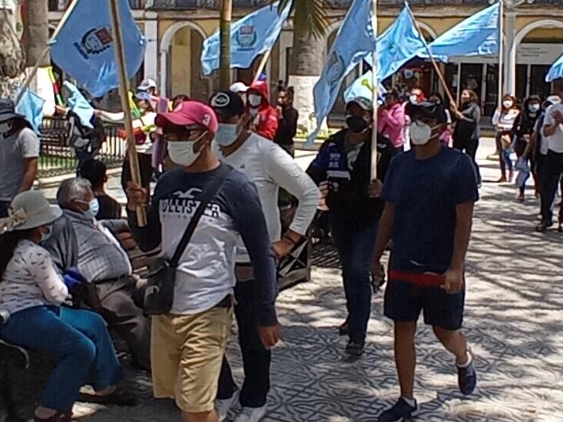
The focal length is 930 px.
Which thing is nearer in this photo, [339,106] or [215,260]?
[215,260]

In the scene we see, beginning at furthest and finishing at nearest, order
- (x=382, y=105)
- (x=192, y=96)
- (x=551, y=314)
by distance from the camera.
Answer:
(x=192, y=96) → (x=382, y=105) → (x=551, y=314)

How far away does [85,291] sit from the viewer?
5.16m

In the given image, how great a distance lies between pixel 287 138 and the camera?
1146 cm

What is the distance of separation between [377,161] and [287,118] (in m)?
4.70

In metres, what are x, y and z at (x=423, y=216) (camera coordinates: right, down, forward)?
(0.70, 0.03, 4.67)

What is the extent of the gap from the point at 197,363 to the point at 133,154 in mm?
1242

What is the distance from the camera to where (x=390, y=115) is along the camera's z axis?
11.6 m

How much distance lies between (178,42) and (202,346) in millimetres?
35856

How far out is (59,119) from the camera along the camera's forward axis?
17.2 m

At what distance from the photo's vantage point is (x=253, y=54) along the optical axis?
1612 cm

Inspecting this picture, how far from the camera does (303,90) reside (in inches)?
823

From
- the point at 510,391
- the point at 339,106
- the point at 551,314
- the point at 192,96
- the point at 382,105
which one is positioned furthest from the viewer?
the point at 192,96

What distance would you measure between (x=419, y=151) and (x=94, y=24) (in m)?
4.89

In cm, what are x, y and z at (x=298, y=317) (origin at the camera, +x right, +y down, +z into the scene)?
(12, 78, 690)

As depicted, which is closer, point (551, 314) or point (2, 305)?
point (2, 305)

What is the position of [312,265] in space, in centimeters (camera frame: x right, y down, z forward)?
(28, 50, 869)

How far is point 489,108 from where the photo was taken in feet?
108

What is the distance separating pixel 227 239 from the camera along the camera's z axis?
385 centimetres

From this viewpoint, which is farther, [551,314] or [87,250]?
[551,314]

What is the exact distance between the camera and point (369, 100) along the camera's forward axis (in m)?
6.45

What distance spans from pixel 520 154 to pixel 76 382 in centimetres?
1070

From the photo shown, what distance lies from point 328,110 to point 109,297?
5.40 metres
